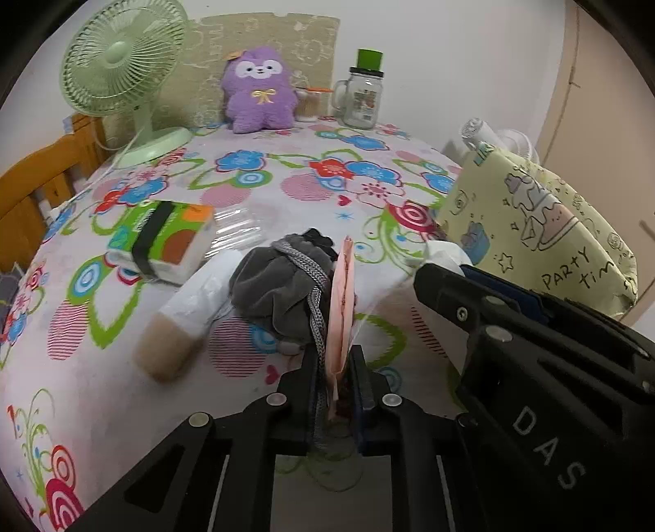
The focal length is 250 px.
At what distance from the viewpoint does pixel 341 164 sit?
30.2 cm

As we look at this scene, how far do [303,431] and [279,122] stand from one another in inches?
18.92

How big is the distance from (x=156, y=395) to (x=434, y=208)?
296 mm

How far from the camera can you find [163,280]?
15.2 cm

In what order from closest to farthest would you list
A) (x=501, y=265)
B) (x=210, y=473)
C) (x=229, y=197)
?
1. (x=210, y=473)
2. (x=501, y=265)
3. (x=229, y=197)

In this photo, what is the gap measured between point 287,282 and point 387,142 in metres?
0.409

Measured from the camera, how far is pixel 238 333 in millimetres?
135

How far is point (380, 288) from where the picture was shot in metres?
0.168

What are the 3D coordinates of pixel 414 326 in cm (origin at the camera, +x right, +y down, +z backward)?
(5.3, 2.6, -15.1)

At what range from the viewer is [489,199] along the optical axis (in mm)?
147

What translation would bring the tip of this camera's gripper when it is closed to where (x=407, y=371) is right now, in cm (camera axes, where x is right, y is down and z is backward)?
(4.3, 1.3, 0.0)

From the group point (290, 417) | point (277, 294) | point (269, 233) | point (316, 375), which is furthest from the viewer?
point (269, 233)

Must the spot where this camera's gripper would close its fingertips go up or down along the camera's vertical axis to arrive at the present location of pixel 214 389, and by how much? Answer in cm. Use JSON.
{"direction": "down", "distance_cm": 1.8}

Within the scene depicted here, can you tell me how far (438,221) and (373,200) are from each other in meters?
0.072

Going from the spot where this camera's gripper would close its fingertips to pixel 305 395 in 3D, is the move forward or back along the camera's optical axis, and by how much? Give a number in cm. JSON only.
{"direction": "back", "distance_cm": 4.9}

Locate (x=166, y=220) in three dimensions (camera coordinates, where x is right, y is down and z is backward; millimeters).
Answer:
(-109, -43, -138)

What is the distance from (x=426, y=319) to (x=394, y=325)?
32 mm

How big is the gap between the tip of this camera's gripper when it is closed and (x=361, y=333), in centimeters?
2.4

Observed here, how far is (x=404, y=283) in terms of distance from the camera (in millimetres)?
174

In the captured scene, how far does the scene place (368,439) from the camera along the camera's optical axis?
6.4 cm

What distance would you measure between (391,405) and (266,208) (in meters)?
0.197

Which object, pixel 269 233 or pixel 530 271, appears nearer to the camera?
pixel 530 271

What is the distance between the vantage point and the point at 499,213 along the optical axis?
0.464 feet

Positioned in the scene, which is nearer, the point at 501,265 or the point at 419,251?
the point at 501,265

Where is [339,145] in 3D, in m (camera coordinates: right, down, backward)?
(0.014, -0.222, -0.356)

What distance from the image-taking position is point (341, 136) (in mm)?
395

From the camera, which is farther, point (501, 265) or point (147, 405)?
point (501, 265)
